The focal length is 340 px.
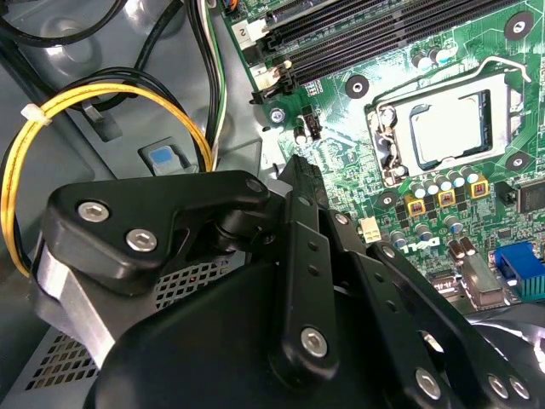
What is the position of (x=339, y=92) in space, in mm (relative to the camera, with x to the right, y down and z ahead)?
(35, -57, 175)

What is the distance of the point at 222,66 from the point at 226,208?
9.3cm

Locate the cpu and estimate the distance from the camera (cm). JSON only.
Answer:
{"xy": [444, 129], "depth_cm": 17.6}

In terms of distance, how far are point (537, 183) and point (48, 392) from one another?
26.0 cm

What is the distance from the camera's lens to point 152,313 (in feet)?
0.239

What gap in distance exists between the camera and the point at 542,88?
0.556 ft

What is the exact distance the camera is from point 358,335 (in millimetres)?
81

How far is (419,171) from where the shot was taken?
0.635 feet

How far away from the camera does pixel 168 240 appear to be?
77 mm

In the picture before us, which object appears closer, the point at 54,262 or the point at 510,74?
the point at 54,262

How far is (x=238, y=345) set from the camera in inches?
2.56

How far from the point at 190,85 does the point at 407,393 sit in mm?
172

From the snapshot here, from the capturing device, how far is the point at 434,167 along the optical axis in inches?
7.52

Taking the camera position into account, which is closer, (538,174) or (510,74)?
(510,74)

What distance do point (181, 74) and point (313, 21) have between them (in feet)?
0.246

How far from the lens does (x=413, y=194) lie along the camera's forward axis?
0.677 ft

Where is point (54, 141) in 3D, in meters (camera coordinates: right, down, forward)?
(-0.119, -0.033, 0.183)

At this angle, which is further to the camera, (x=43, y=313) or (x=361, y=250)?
(x=361, y=250)
